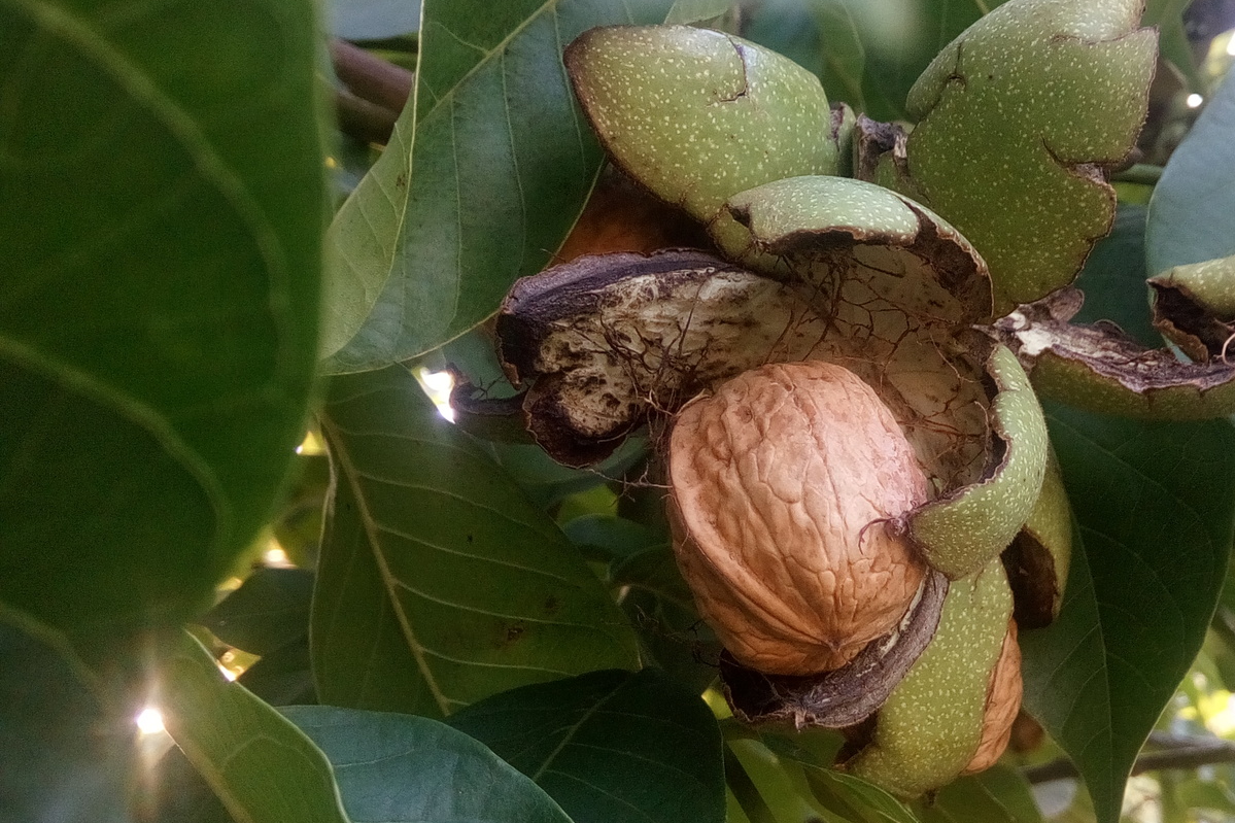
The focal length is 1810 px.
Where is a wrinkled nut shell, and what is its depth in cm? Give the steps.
Pixel: (794, 515)
Opposite edges: (775, 364), (818, 673)
Span in the image = √((818 − 775)² + (673 − 364)²) = 312 px
Physical span ≈ 3.8 cm
Depth = focal length × physical span / span in the image = 1810 × 3.8 / 312 = 22.0 cm
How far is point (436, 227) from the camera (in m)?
0.251
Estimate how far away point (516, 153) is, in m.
0.257
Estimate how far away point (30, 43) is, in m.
0.128
